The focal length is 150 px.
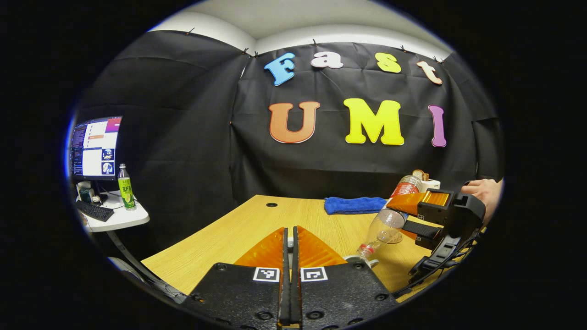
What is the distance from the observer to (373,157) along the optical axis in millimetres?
654

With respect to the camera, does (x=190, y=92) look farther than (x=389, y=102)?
No

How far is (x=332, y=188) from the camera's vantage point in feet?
2.356

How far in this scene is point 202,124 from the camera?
2.192ft

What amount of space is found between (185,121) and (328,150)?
0.773m

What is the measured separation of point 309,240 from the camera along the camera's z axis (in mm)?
117

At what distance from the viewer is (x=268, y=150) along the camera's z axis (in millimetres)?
815

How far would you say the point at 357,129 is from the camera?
0.684 metres

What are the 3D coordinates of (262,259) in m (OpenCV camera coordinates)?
(-0.022, 0.076, 0.084)

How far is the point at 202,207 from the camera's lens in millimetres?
661

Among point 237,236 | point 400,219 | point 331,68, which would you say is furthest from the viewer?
point 331,68

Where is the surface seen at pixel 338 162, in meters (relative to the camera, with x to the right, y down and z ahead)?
(0.229, -0.023, 0.703)

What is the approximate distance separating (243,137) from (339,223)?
75.5 cm

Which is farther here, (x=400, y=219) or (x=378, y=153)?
(x=378, y=153)

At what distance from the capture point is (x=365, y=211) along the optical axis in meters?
0.515

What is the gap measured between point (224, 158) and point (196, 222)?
46.8cm

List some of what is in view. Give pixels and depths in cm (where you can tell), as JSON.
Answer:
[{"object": "pale wooden table", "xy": [257, 229], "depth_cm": 38.5}, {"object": "small white side table", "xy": [117, 219]}]

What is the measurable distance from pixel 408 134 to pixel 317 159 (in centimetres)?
55.0
